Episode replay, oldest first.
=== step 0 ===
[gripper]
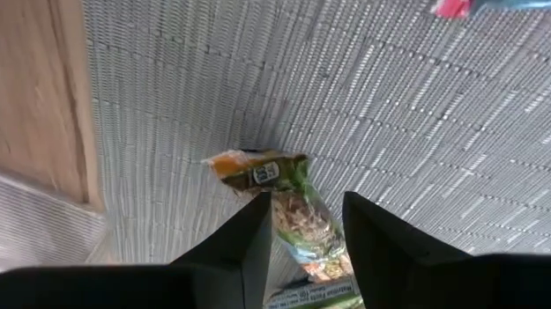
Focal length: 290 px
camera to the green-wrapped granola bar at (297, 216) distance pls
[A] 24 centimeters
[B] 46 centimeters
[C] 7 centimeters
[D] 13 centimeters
[D]
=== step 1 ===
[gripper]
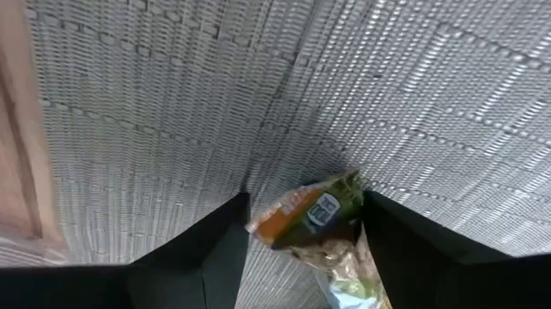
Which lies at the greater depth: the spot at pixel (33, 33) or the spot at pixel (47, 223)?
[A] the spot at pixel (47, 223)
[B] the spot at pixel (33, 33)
[A]
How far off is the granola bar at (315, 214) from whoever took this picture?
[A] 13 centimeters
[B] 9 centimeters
[B]
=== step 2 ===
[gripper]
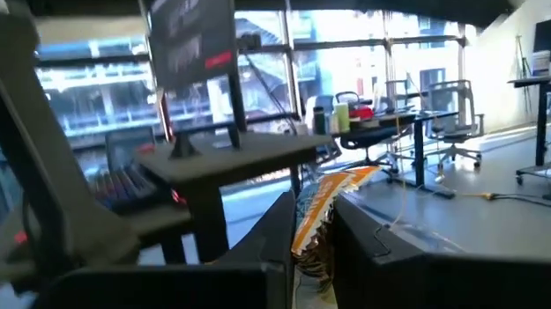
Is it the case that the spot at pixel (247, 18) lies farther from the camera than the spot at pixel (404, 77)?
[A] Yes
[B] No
[B]
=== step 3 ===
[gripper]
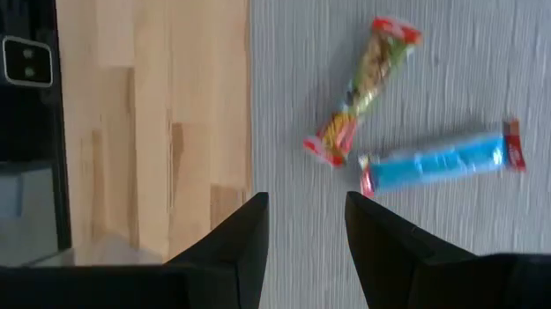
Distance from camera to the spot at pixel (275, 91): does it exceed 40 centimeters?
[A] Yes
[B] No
[B]
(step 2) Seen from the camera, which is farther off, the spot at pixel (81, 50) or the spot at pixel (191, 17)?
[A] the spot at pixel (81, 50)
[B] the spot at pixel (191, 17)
[A]
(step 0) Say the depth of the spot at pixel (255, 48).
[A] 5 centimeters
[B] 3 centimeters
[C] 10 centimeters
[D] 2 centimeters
[C]
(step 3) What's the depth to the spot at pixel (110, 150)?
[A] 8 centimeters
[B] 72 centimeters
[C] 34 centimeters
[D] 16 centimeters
[C]
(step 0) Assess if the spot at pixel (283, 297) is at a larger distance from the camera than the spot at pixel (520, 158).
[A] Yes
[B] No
[A]
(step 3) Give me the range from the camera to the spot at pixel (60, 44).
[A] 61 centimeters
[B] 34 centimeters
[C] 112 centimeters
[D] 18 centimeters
[B]
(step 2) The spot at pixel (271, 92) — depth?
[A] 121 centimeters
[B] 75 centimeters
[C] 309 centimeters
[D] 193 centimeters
[C]
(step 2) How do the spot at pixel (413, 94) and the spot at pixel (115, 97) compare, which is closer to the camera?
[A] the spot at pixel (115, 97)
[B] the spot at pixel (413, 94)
[A]
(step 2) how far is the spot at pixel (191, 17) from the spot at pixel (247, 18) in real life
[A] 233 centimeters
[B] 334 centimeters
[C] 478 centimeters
[A]
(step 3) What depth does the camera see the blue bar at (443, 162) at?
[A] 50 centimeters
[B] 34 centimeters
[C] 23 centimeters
[C]
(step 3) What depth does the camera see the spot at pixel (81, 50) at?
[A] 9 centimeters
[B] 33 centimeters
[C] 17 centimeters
[B]
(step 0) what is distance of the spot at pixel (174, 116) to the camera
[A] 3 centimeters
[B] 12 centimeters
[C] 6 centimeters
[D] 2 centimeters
[B]
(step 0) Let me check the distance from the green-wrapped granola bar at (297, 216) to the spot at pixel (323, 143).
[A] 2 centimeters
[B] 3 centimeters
[B]
